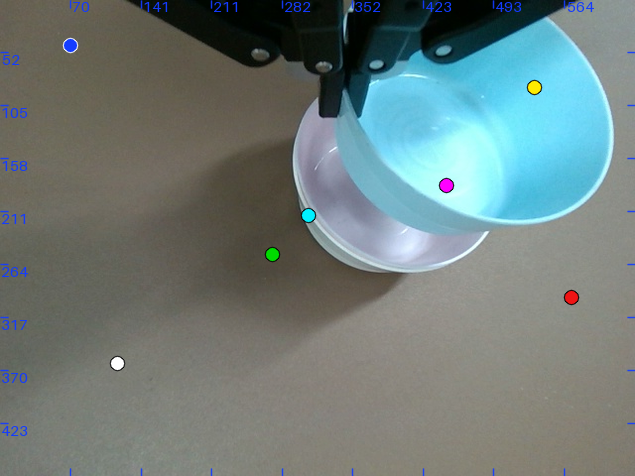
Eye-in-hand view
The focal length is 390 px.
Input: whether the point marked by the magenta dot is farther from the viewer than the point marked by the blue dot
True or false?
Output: False
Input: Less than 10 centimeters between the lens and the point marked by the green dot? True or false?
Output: False
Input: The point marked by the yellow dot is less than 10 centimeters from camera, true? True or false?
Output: False
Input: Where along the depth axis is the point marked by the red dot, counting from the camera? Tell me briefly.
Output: Somewhere near 26.9 centimeters.
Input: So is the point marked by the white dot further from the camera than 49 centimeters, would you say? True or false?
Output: False
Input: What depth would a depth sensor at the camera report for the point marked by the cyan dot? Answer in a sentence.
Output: It's 23.7 centimeters away.
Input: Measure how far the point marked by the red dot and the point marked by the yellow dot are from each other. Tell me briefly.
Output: Looks like 16.6 centimeters.
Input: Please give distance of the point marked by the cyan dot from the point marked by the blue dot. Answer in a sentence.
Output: They're about 19.5 centimeters apart.
